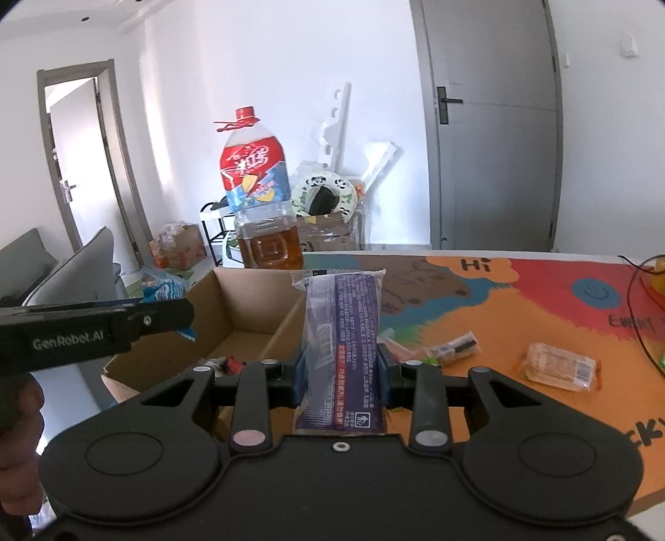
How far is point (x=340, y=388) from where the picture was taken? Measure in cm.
11.4
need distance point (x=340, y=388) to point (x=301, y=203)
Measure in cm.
171.6
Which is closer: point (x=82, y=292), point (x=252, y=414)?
point (x=252, y=414)
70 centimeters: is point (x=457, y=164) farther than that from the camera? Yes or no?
yes
